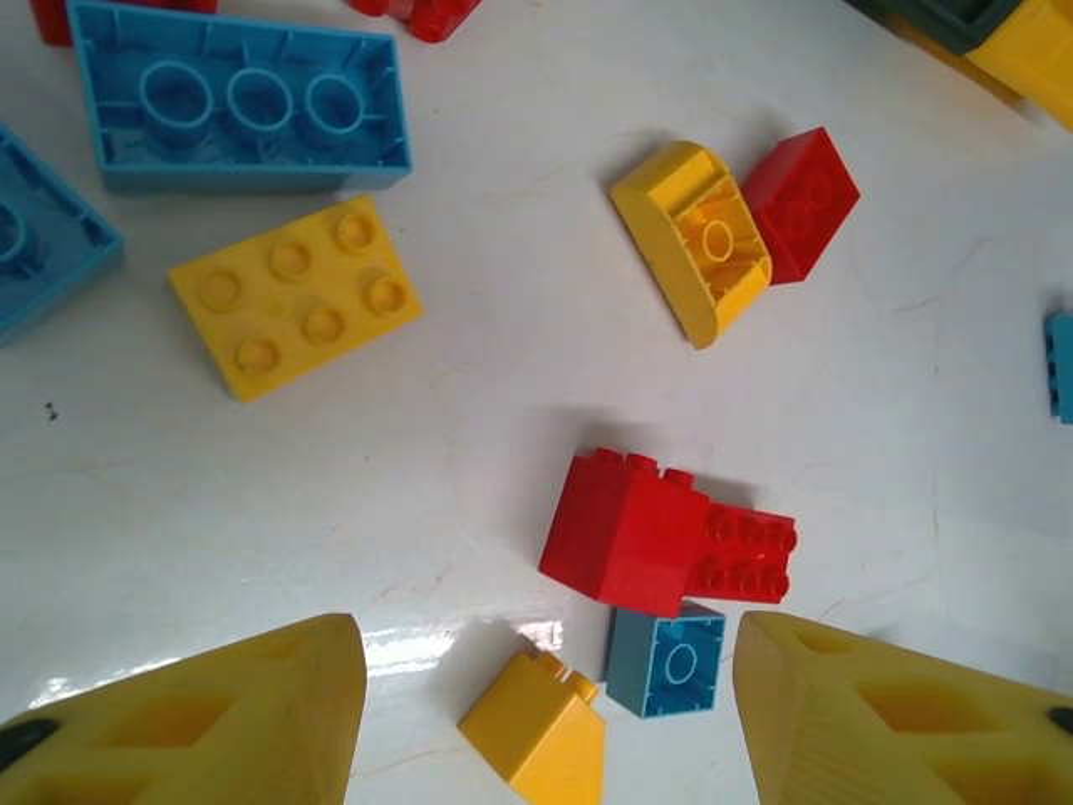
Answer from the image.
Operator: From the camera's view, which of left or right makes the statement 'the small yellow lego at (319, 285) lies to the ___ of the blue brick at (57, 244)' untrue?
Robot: Left
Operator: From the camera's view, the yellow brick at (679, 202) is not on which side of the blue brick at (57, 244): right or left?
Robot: Left
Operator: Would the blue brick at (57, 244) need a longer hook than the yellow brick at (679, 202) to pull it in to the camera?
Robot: No
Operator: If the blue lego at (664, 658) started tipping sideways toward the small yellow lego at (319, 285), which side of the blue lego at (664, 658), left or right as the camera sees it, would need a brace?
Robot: Left
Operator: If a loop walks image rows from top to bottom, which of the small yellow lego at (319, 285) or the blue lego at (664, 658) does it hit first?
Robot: The small yellow lego
